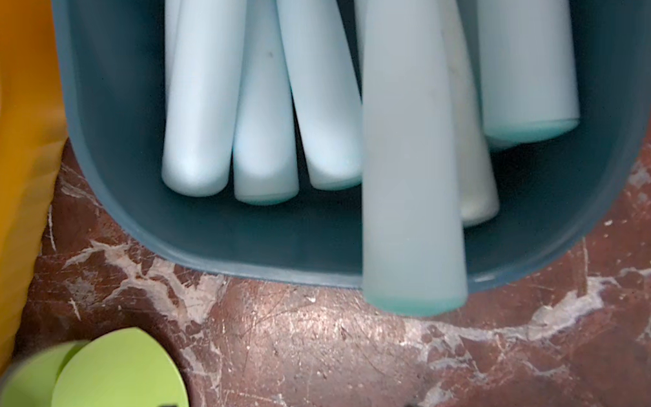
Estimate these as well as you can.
Prompt: depth of the pale blue shovels at (x=311, y=55)
Response: 15.2 cm

Prompt: What's the range from the camera to the dark blue box at (x=96, y=55)?
Response: 14.1 cm

Prompt: Pick the nearer of point (x=6, y=80) and the yellow box at (x=24, y=161).
Response: Point (x=6, y=80)

Prompt: Is the camera closer to point (x=82, y=238) than to point (x=631, y=126)? (Y/N)
Response: N

Prompt: Q: distance between point (x=615, y=291) and the yellow box at (x=24, y=161)?
Response: 25.1 cm

Prompt: Looking at this photo, what's the depth of point (x=615, y=291)?
Response: 19.6 cm

Prompt: Depth of point (x=68, y=378) from the viewer?
Response: 23.0 cm

